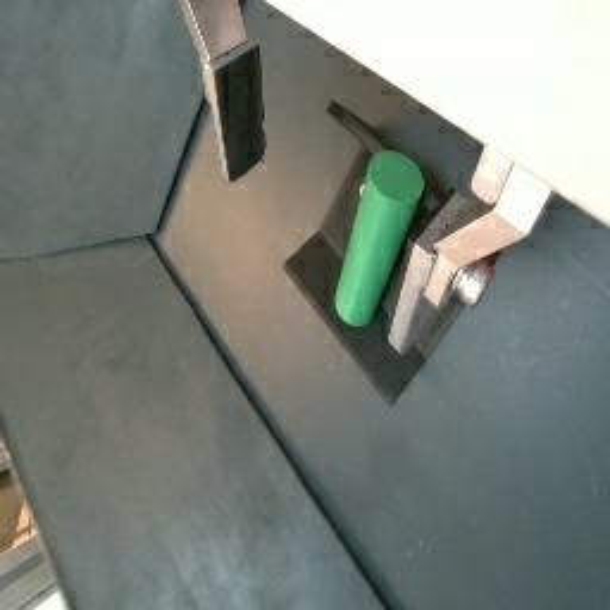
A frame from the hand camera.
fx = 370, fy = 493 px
Compute the norm of the vector from pixel column 84, row 415 to the green peg seen at column 370, row 234. Measure in m.

About 0.321 m

Depth of the dark fixture seen at column 322, row 270 from the viewer in m?

About 0.307 m

Depth of pixel column 196, row 418 from the viewer in m?

About 0.371 m

Which is closer to where the photo was taken from, pixel column 215, row 475 or the green peg seen at column 370, row 234?

The green peg seen at column 370, row 234

